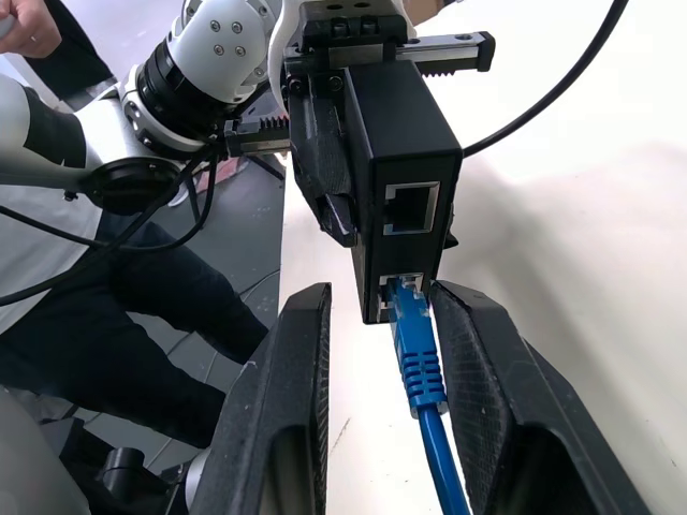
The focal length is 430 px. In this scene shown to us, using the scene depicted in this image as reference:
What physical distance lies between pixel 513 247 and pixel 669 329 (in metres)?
0.084

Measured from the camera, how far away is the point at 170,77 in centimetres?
23.3

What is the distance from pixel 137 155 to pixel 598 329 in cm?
26.4

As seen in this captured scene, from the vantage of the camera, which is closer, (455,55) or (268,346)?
(268,346)

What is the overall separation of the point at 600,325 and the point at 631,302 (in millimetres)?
18

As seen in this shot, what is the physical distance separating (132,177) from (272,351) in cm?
22.3

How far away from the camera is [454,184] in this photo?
94 mm

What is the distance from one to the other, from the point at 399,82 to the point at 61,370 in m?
0.697

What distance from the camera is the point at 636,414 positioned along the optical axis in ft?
0.535

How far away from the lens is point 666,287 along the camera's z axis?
190 millimetres

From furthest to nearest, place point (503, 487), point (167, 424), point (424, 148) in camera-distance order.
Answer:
point (167, 424) > point (424, 148) > point (503, 487)

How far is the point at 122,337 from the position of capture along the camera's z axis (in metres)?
0.673

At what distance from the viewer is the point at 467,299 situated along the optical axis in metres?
0.085

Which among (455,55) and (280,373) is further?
(455,55)

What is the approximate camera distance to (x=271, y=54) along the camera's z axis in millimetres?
146

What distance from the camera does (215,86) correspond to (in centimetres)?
23.1

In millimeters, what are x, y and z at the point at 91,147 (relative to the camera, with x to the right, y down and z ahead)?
(-146, -65, 250)

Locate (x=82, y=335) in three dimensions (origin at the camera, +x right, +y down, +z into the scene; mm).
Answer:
(-379, 116, 622)

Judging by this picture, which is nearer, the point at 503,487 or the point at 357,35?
the point at 503,487

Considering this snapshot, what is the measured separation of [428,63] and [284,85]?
0.160 ft

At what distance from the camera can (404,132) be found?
9.2 cm

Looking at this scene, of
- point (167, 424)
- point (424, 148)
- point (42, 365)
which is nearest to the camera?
point (424, 148)

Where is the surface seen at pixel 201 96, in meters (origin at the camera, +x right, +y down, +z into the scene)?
(-0.077, -0.091, 0.237)
